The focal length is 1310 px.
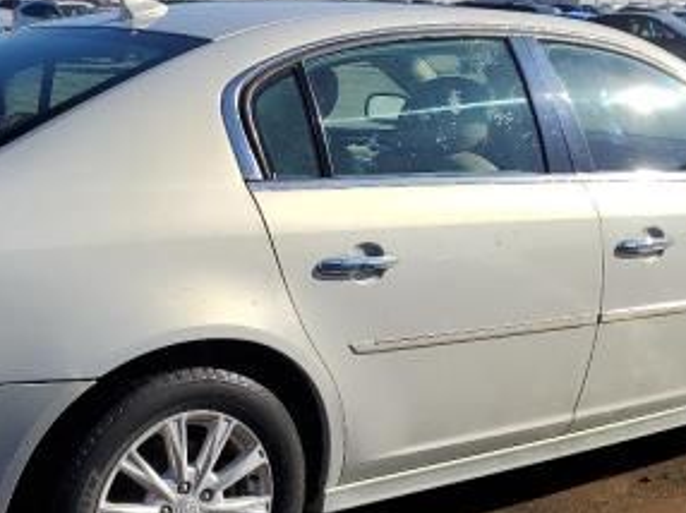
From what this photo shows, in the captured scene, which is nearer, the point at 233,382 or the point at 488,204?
the point at 233,382

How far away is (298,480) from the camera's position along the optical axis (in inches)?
135

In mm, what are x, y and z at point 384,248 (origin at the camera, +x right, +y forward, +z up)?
(112, 3535, 21)

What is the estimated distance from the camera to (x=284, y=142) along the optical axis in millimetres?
3512

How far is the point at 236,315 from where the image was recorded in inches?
127

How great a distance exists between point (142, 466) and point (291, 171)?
0.88 m

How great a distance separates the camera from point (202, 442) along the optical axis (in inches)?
129

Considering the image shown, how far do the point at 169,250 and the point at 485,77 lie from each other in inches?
53.0

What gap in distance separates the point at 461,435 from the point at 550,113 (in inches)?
41.2

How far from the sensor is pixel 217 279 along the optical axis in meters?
3.21

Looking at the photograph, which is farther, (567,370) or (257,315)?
(567,370)

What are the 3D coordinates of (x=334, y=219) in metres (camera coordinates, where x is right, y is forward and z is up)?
(-0.02, 3.47, 0.10)

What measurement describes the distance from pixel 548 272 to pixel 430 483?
28.2 inches

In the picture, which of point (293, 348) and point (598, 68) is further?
point (598, 68)

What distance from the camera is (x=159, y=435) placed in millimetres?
3182

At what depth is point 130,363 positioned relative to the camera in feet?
10.1

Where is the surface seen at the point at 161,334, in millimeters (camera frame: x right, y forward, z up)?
(-430, 3074, -185)

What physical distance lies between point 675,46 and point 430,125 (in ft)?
84.1

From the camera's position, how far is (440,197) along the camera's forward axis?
3.72 metres

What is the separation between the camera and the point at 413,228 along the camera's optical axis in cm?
361

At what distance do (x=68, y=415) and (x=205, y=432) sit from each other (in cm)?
40
